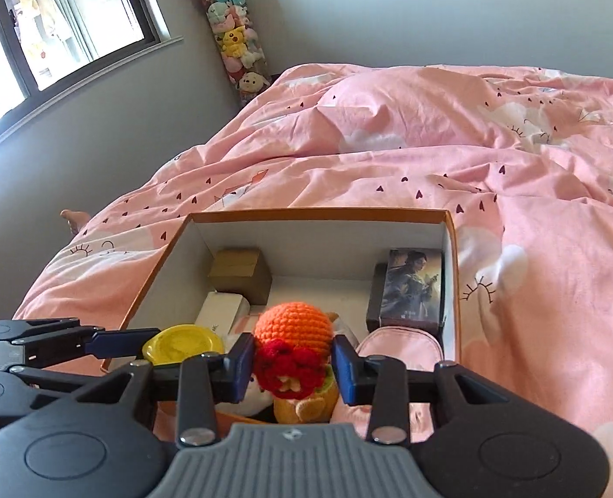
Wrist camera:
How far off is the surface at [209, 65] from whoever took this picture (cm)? 176.0 cm
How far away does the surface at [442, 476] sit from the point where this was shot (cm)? 4.2 cm
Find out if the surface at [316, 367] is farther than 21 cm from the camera no
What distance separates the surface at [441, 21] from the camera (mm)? 1353 mm
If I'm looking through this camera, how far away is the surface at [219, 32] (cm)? 164.9 cm
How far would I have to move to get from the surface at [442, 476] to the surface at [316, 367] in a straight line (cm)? 8.7 cm
